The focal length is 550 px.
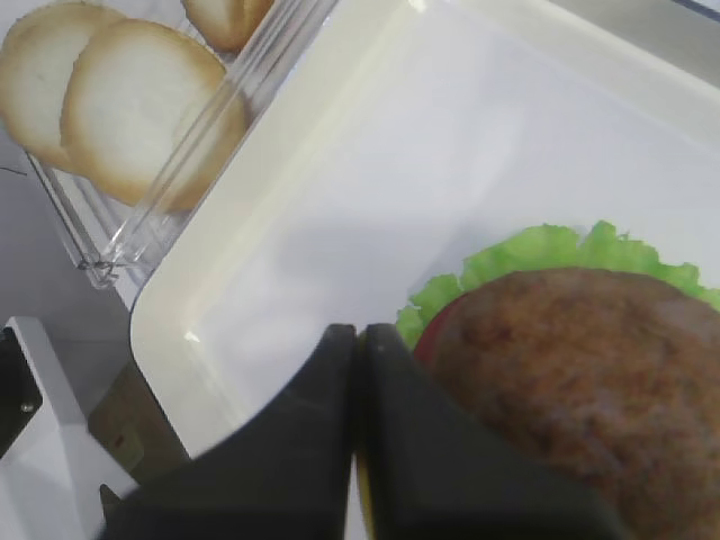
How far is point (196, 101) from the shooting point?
265mm

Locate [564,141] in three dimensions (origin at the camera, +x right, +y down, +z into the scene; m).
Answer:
(0.076, -0.042, 0.208)

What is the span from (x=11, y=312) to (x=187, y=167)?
1183 mm

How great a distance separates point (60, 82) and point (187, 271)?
0.118m

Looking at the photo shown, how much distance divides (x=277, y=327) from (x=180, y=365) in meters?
0.057

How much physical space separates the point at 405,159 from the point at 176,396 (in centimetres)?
15.5

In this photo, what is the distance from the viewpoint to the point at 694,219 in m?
0.182

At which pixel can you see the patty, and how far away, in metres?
(585,384), 0.150 metres

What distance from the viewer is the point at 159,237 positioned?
0.940 ft

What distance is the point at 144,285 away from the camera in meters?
0.275

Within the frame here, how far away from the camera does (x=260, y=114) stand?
25.6 cm

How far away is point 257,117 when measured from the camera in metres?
0.259

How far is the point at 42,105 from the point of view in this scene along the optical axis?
28.8cm

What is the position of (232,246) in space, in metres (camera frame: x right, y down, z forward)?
(-0.067, -0.003, 0.283)

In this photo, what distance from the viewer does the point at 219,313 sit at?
284 millimetres

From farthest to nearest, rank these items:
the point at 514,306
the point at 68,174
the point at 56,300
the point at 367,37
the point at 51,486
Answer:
1. the point at 56,300
2. the point at 51,486
3. the point at 68,174
4. the point at 367,37
5. the point at 514,306

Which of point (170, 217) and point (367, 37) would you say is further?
point (170, 217)
